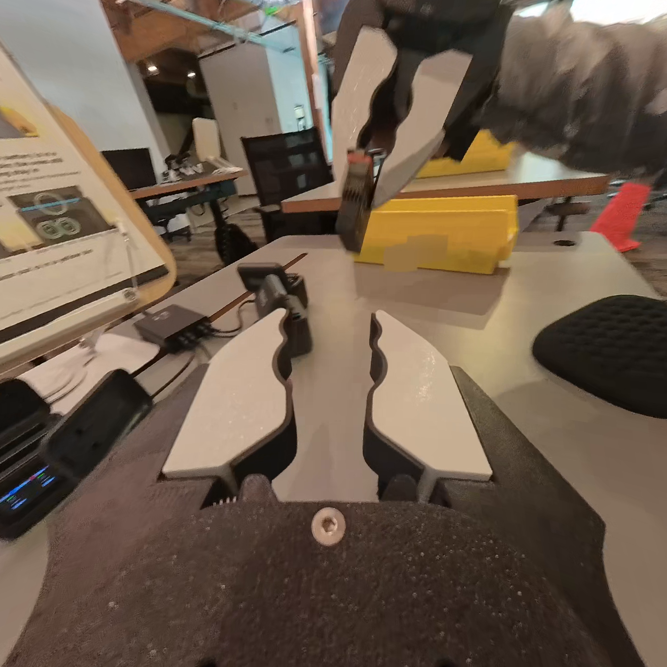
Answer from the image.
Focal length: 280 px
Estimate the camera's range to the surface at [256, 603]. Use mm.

40 millimetres

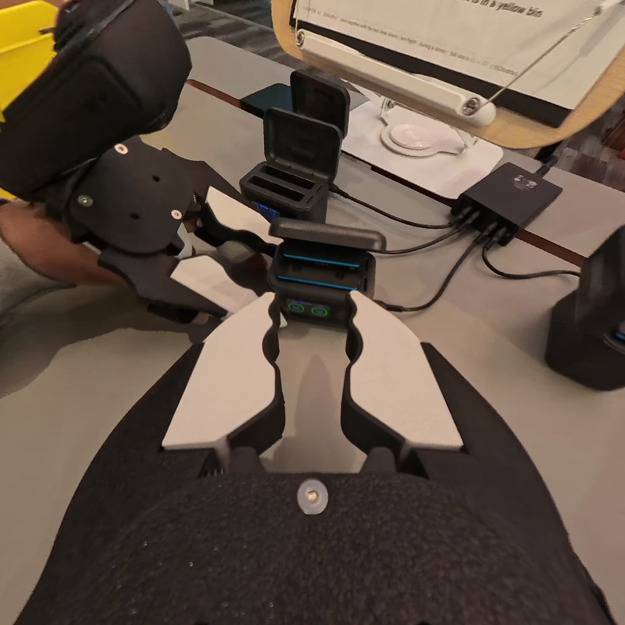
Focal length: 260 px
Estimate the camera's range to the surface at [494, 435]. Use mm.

64 millimetres

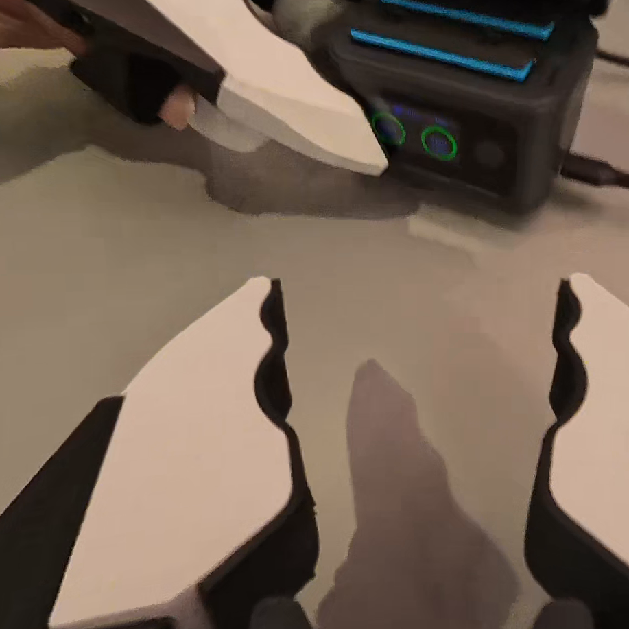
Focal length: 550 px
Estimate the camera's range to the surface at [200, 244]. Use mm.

223 millimetres

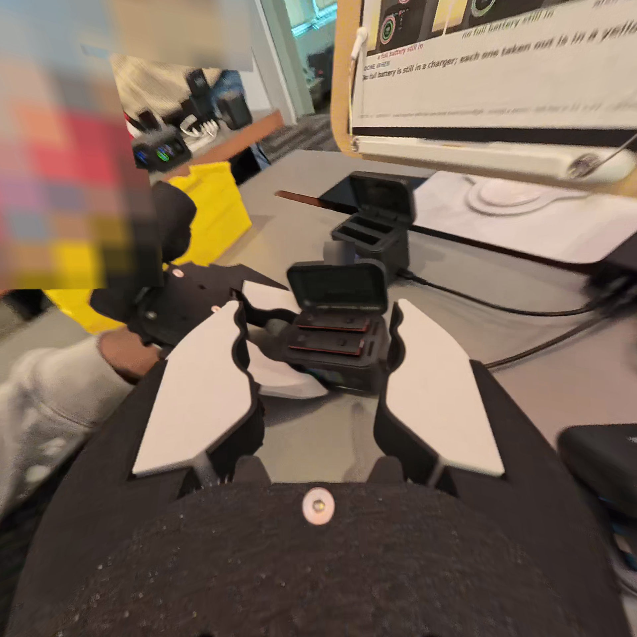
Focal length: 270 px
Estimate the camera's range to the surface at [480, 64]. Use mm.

182 millimetres

